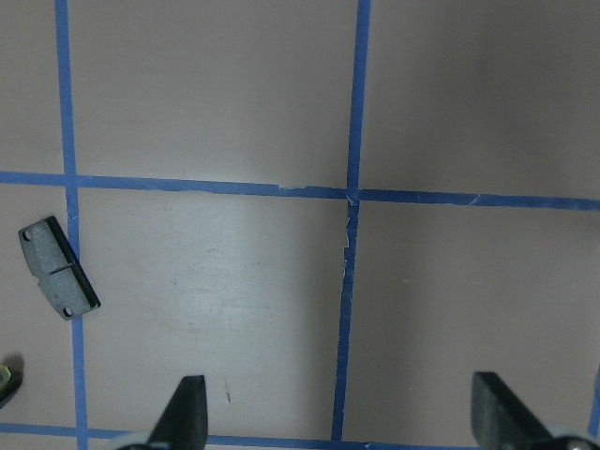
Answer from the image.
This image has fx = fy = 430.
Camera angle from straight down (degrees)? 10
